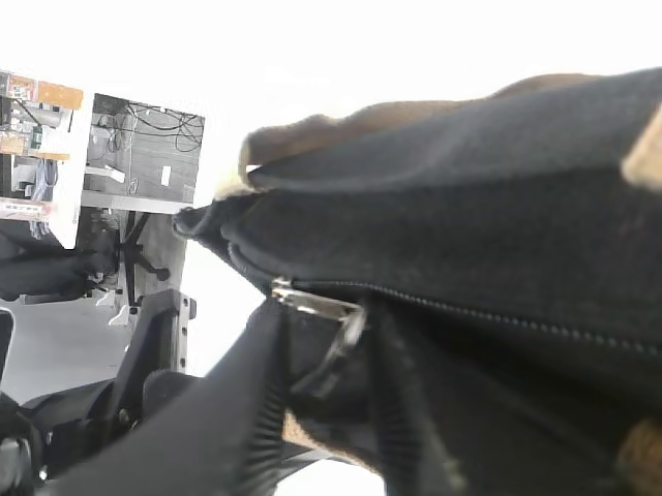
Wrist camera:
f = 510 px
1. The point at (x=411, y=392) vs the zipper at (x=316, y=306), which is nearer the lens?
point at (x=411, y=392)
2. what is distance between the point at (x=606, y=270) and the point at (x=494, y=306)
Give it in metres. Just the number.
0.018
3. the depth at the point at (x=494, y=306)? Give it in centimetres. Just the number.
8.1
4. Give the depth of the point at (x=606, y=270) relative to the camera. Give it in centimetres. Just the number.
6.9
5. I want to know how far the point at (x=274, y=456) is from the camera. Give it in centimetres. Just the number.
9.6
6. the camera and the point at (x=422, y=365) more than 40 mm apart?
yes
